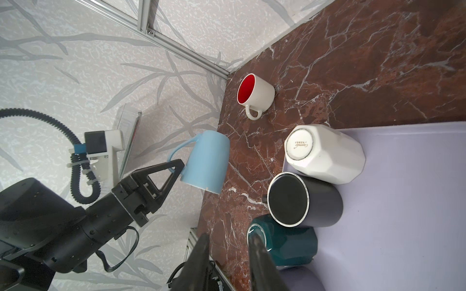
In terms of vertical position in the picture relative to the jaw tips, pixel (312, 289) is further down.
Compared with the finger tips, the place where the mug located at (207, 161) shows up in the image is higher.
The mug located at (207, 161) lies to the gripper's left.
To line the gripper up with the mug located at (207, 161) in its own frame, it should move 3 cm to the left and 7 cm down.
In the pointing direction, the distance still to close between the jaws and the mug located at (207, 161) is 19 cm.
